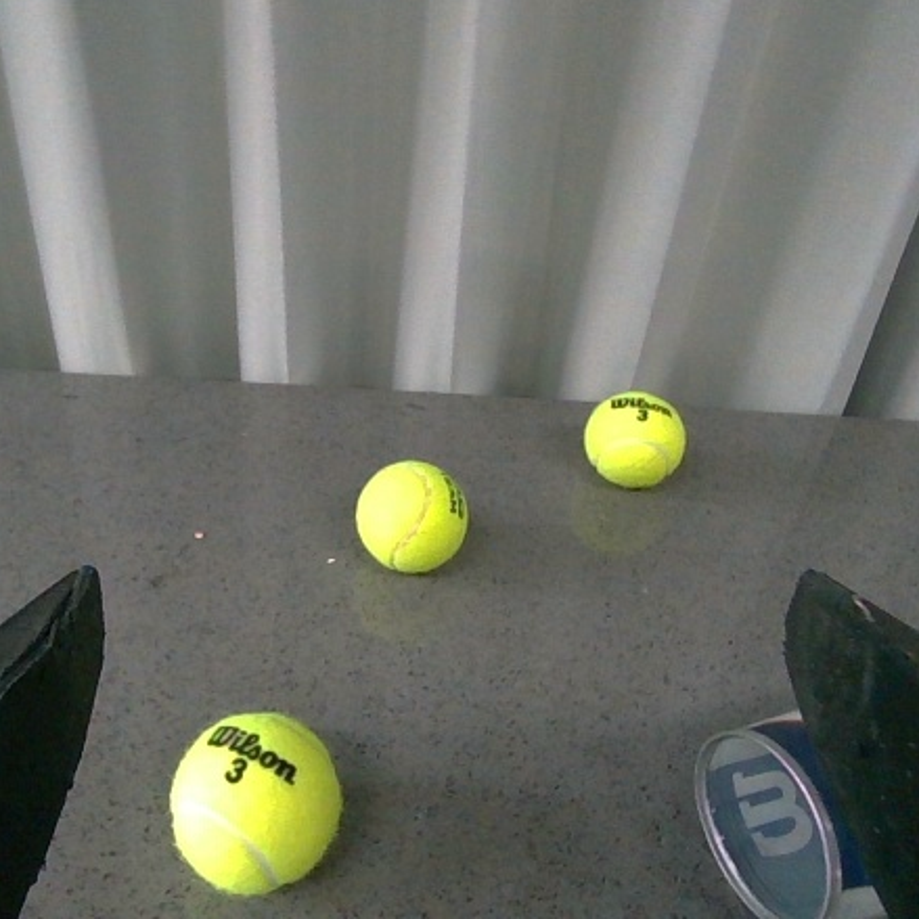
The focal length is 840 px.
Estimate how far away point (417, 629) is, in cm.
46.9
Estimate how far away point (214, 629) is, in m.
0.461
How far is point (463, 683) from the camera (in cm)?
43.7
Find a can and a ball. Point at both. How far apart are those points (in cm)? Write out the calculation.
Can: pixel (742, 777), depth ~ 33.8 cm
Ball: pixel (258, 798), depth ~ 30.9 cm
Gap across the image ~ 19.3 cm
Depth gap = 33.8 - 30.9 = 2.9 cm
Straight-line distance = sqrt(gap across the image**2 + depth gap**2) = sqrt(19.3**2 + 2.9**2) = 19.5 cm
